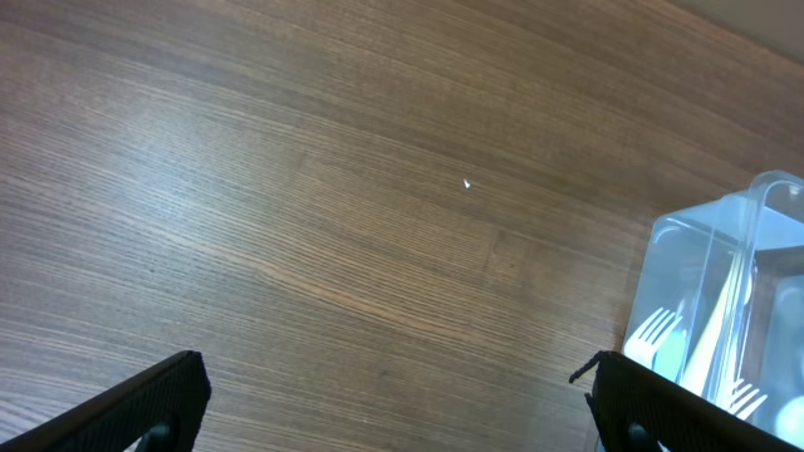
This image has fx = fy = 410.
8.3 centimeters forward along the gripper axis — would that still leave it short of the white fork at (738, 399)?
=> yes
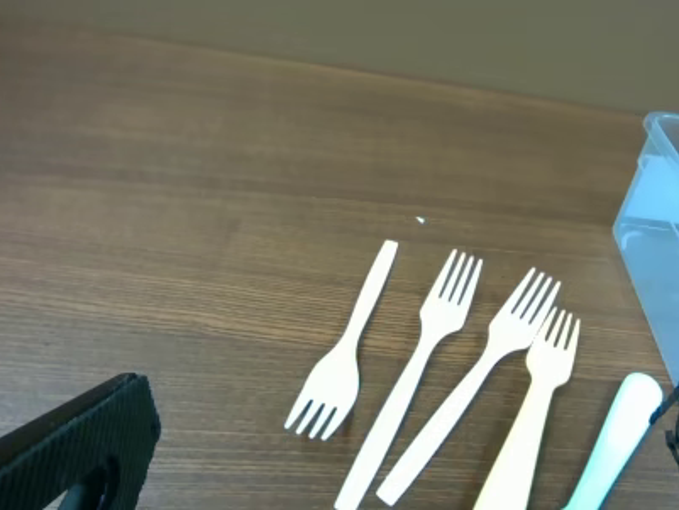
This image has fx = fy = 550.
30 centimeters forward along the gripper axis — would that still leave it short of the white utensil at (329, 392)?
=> no
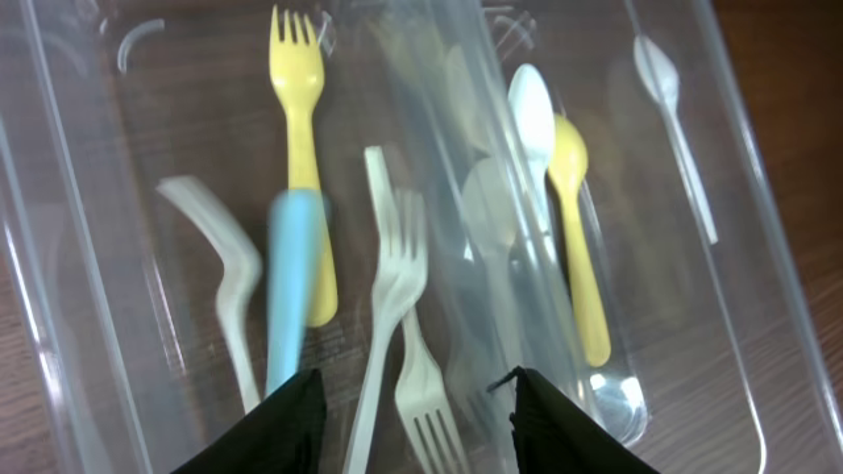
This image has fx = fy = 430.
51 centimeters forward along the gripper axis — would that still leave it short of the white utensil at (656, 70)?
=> no
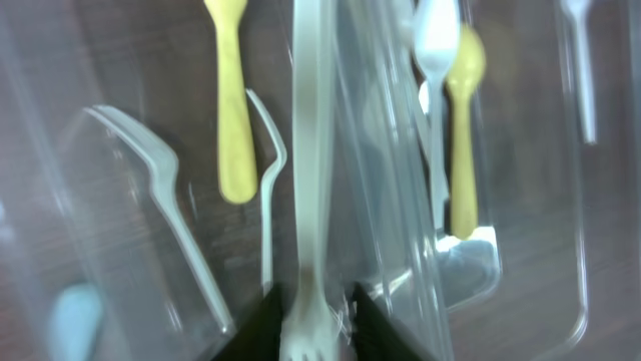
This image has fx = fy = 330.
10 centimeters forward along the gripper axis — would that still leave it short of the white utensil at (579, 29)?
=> yes
